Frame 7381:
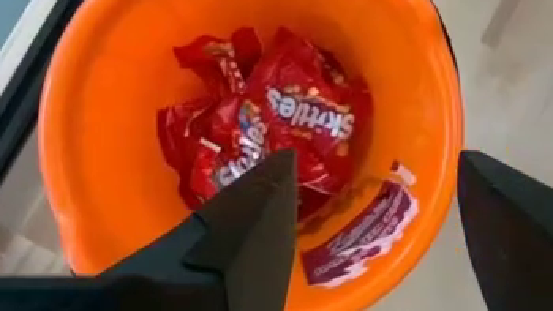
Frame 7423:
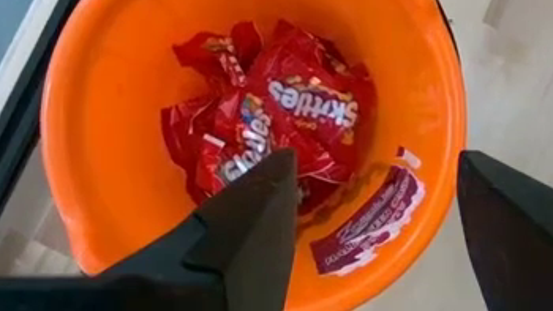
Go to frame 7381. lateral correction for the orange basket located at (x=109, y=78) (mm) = 108 to the left
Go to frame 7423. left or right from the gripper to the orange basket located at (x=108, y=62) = left
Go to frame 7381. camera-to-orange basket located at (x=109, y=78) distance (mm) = 223
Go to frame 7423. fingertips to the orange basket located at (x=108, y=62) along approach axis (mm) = 112
